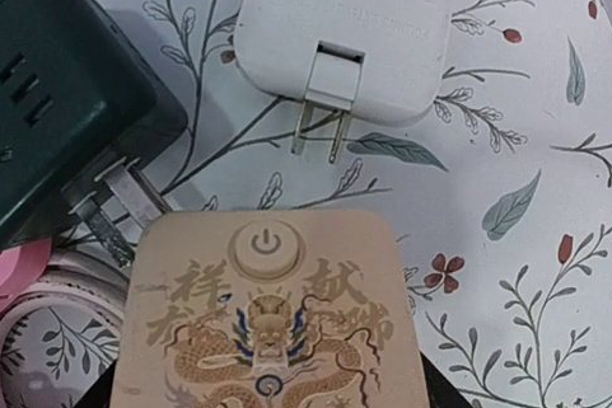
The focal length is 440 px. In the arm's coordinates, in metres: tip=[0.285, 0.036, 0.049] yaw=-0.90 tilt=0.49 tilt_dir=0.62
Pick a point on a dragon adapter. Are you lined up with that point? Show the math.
Dragon adapter: pixel (269, 342)
Spot straight below the gripper: (265, 314)
Offset right in the picture: about -0.001 m
Offset up in the picture: about 0.020 m, after correcting for the viewing angle (in raw pixels, the point is below the landing spot)
Picture right, in the arm's axes = (cos(yaw), sin(yaw)) = (cos(-0.90), sin(-0.90)) = (0.622, -0.783)
Picture up, in the arm's axes = (-sin(yaw), cos(yaw)) = (0.783, 0.622)
Move = offset right * picture right + offset up * picture up = -0.001 * (0.622, -0.783) + 0.020 * (0.783, 0.622) = (0.015, 0.013) m
Target = tip + move = (0.285, 0.036) + (0.015, 0.013) = (0.300, 0.049) m
Length of the move = sqrt(0.015^2 + 0.013^2) = 0.01985 m
Lined up (within 0.02 m)? 0.01985 < 0.02, so yes
